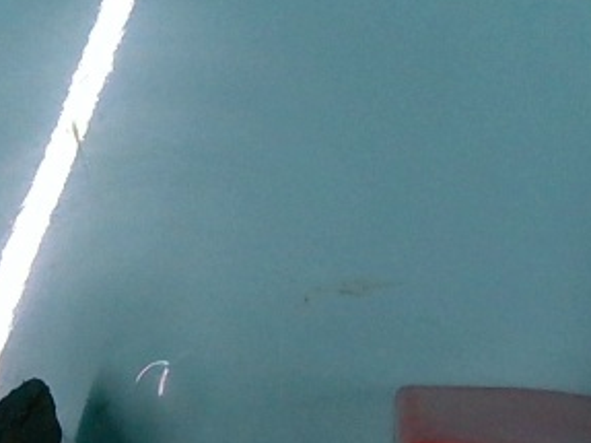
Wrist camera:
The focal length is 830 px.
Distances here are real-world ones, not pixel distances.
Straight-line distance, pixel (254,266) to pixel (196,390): 1.7 cm.
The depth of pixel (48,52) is 11.3 cm.
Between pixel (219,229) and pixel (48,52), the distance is 3.4 cm.
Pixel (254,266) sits 10.8 cm from the camera.
